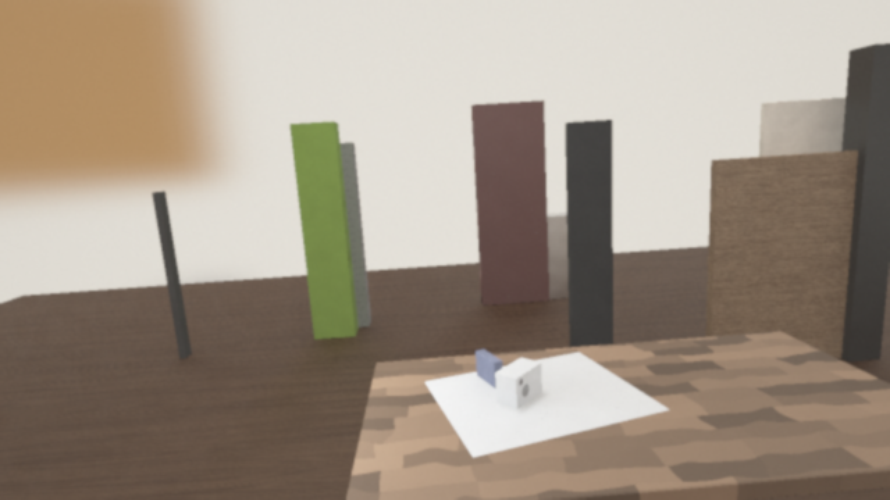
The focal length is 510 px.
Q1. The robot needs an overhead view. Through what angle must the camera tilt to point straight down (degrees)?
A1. 80

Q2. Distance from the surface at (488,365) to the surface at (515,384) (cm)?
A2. 11.8

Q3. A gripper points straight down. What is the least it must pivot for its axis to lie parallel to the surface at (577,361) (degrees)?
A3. 90

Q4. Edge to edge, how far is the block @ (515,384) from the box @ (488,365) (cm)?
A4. 2.9

